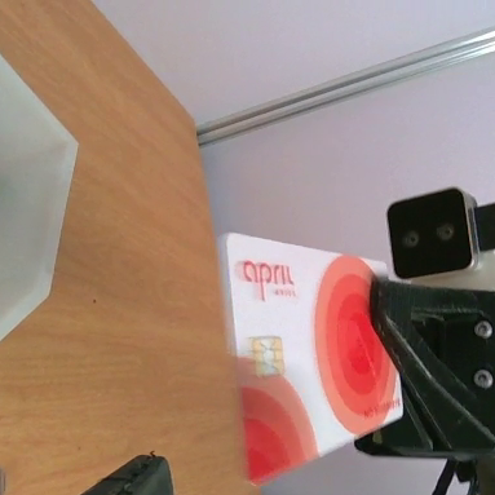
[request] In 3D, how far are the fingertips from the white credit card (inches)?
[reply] 1.6 inches
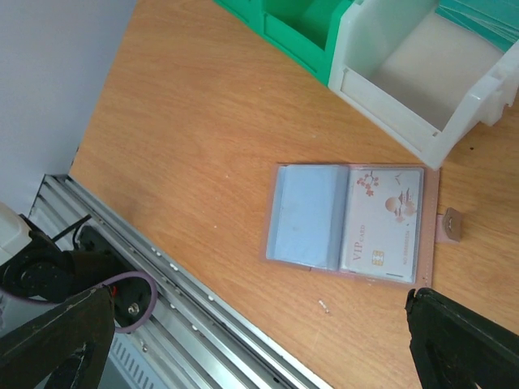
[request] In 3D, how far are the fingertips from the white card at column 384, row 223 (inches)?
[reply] 7.9 inches
